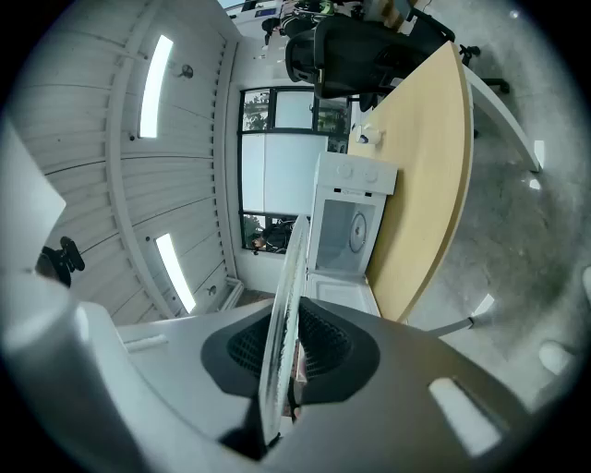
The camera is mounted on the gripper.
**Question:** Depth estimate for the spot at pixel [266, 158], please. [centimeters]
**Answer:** From the lens, the spot at pixel [266, 158] is about 237.8 centimeters away.

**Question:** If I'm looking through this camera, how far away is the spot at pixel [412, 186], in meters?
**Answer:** The distance from the camera to the spot at pixel [412, 186] is 0.291 meters.

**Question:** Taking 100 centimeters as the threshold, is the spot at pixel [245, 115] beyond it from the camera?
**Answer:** yes

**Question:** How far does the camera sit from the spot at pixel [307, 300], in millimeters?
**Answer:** Measured from the camera, the spot at pixel [307, 300] is 96 millimeters away.

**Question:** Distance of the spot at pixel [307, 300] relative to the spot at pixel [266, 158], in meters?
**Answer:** A string stretched from the spot at pixel [266, 158] to the spot at pixel [307, 300] would measure 2.754 meters.

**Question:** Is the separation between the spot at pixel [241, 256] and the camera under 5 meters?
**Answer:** yes

